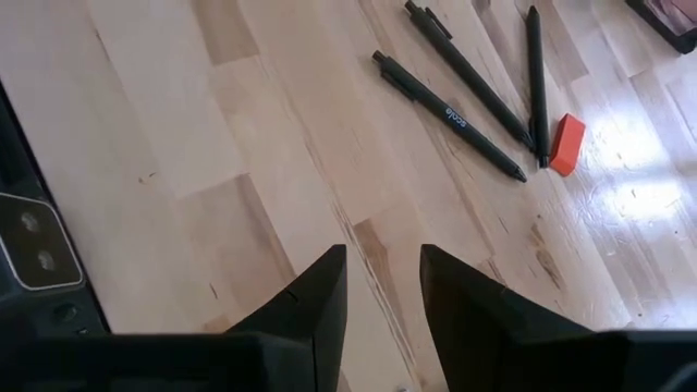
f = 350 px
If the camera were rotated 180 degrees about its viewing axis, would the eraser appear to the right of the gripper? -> no
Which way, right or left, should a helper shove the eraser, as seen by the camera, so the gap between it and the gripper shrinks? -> left
